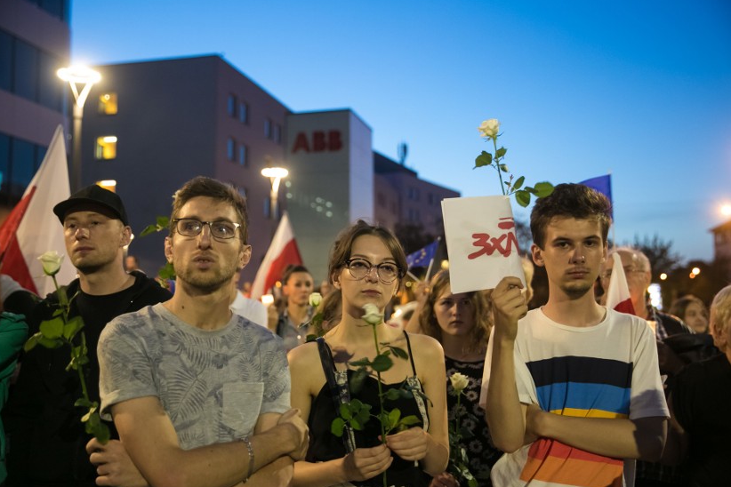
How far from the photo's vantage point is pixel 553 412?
3035mm

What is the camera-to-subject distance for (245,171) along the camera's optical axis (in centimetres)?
3804

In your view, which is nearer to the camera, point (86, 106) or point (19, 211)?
point (19, 211)

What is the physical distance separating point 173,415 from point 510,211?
158cm

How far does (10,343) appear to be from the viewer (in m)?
3.67

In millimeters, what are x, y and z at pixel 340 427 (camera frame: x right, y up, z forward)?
(-101, -730, 2641)

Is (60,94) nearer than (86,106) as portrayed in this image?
Yes

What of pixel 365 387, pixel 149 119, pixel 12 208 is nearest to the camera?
pixel 365 387

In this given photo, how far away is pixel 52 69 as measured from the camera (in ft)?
82.5

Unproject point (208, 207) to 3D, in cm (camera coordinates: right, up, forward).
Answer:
(-67, 15, 284)

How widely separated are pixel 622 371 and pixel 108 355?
2.23 meters

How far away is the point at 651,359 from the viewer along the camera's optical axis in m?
3.08

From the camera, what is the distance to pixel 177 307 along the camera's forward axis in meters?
2.75

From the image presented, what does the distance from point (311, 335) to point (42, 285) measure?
3934mm

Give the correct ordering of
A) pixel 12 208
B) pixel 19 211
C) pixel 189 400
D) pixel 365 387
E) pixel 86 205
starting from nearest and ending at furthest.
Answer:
pixel 189 400, pixel 365 387, pixel 86 205, pixel 19 211, pixel 12 208

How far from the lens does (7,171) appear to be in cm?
2288

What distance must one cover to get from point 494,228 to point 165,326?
1406mm

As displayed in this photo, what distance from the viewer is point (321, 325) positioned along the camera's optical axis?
4375mm

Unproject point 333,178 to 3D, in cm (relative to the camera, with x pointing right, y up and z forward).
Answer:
(-220, 443, 4510)

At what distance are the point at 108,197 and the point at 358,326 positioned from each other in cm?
178

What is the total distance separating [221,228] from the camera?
283cm

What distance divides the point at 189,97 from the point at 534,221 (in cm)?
3399
